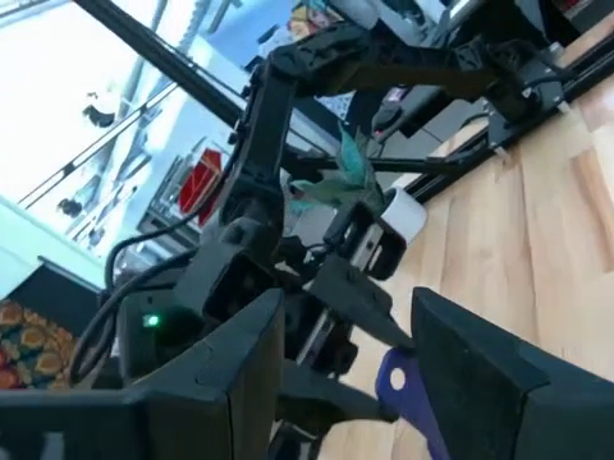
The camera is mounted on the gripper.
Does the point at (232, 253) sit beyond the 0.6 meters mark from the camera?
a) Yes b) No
b
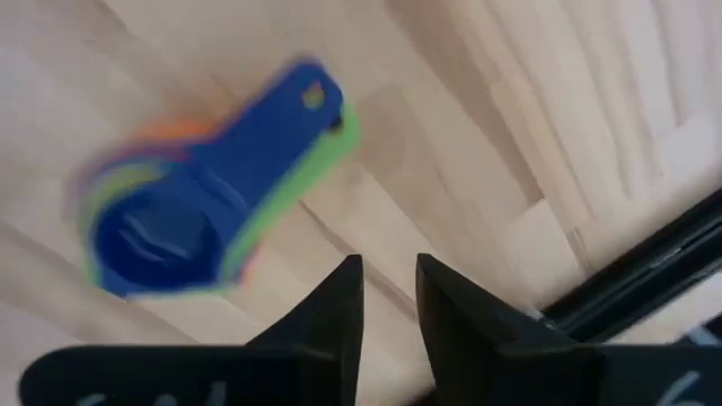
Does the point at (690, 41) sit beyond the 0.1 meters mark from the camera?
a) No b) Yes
b
